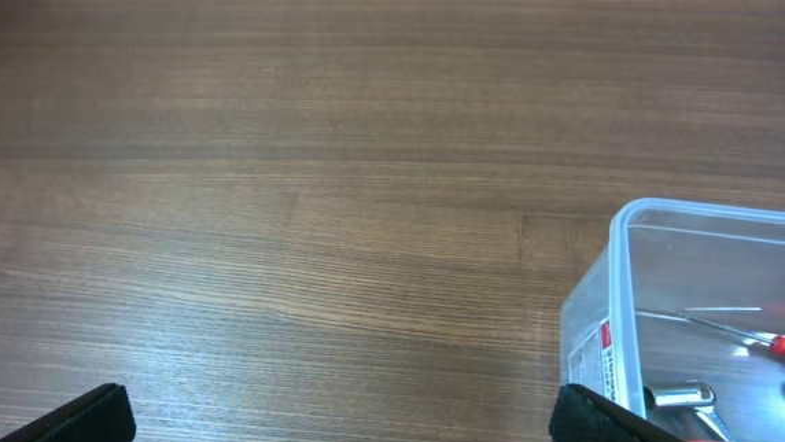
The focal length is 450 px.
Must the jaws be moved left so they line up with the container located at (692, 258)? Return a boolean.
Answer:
false
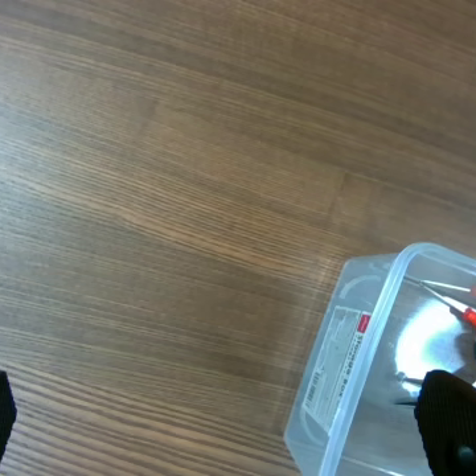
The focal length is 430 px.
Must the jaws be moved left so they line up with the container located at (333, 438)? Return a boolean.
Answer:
false
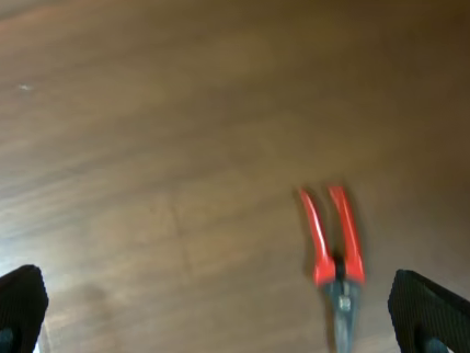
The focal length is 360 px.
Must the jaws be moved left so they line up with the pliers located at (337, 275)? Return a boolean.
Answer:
false
